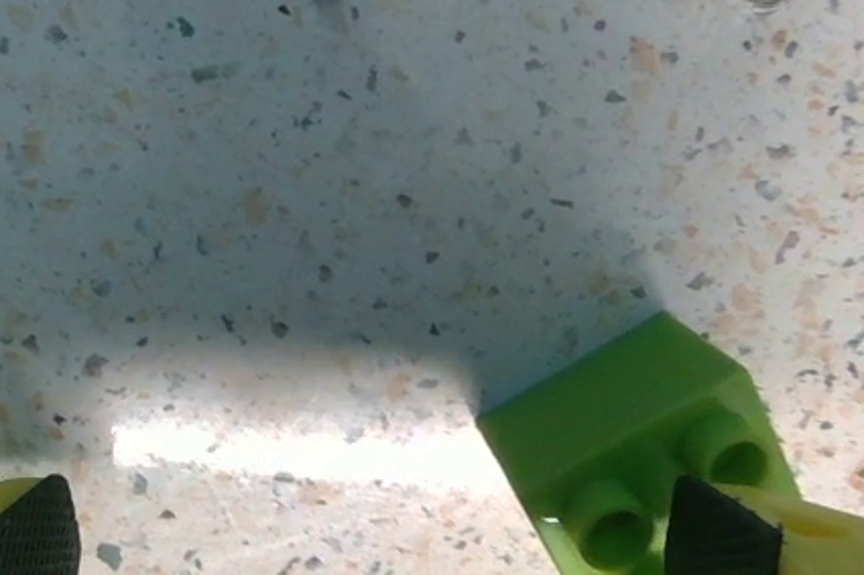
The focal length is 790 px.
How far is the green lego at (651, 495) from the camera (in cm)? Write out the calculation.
Physical span ~ 3.3 cm
Edge pixels: (551, 553), (771, 426)
Span in the image = sqrt((771 - 551)**2 + (553 - 426)**2) = 254 px
Distance from the camera = focal length * physical span / span in the image = 790 * 3.3 / 254 = 10.3 cm
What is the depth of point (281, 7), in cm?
9.4
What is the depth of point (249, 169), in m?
0.10
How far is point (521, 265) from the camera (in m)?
0.11
